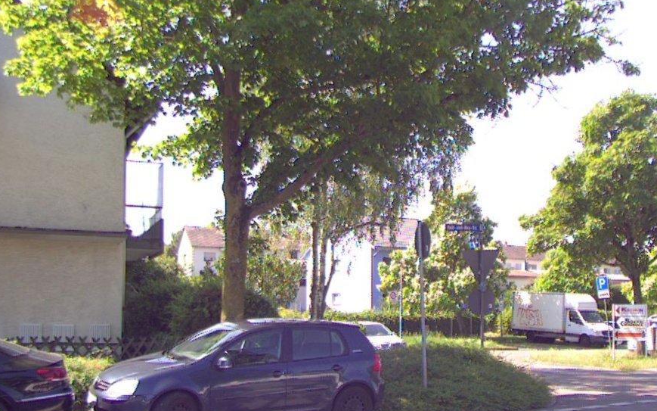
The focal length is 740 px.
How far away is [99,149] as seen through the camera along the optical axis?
18.6 meters

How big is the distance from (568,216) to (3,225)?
20.8m

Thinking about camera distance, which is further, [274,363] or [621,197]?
[621,197]

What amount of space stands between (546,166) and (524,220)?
214 cm

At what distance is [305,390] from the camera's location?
994cm

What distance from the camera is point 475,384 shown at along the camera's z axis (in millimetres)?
12055

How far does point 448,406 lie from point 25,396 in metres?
6.24

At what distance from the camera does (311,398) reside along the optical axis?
32.8 ft

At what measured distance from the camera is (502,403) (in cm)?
1225

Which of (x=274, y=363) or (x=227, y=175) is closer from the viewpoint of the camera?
(x=274, y=363)

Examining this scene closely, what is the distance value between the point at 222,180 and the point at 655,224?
78.1 ft

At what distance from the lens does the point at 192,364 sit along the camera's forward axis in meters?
9.25

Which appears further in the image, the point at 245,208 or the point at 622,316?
the point at 622,316

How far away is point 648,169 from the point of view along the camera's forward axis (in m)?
25.8

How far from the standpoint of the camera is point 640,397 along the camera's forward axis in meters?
13.0

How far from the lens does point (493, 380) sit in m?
12.9

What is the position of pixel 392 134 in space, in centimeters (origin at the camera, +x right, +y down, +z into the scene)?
(98, -102, 1148)

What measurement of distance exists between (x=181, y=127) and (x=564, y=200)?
17.4 m

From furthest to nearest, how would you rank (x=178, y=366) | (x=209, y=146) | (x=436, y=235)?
(x=436, y=235)
(x=209, y=146)
(x=178, y=366)

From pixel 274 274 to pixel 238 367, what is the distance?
673 inches

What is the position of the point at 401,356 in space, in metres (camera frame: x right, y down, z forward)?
(1.31, 2.62, 13.24)

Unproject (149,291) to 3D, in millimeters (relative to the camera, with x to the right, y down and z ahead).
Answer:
(-4501, 2072, 18670)

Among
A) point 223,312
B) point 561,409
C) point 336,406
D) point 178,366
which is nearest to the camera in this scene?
point 178,366
